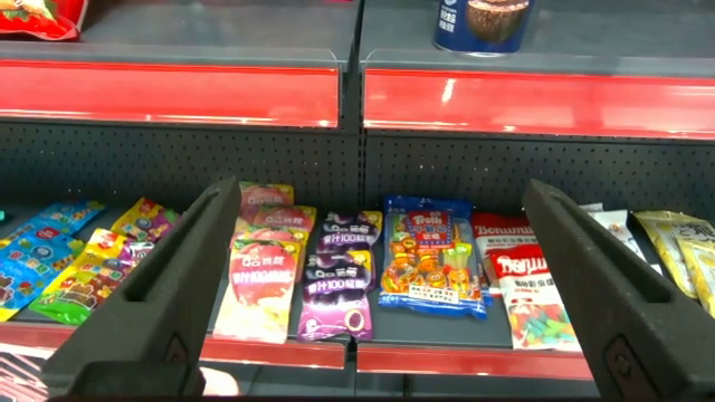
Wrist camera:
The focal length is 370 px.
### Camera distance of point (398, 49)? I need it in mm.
259 millimetres.

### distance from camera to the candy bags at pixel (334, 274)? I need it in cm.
60.5 centimetres.

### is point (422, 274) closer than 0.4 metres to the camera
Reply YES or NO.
NO.

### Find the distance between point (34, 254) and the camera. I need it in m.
0.679 metres.

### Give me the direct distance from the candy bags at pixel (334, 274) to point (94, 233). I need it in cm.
46.5 centimetres.

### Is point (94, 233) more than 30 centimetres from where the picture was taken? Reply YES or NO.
YES.

